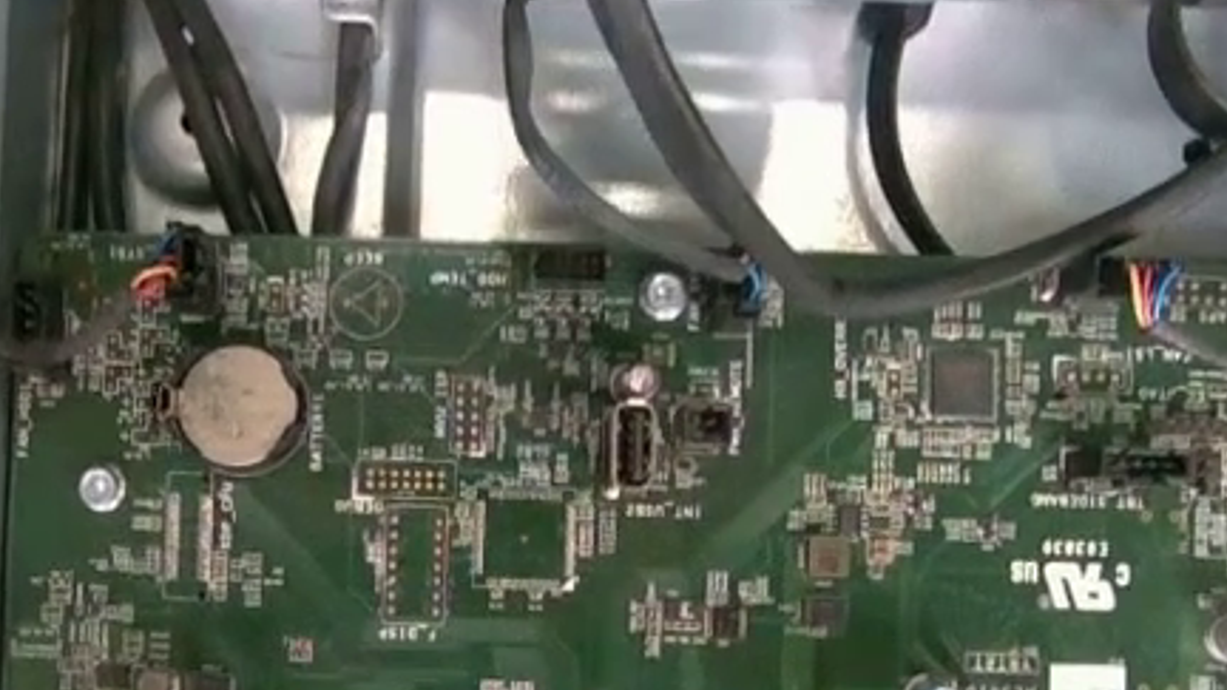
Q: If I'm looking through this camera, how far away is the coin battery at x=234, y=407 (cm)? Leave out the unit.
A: 18.6
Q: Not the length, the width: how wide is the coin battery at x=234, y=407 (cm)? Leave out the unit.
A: 2.0
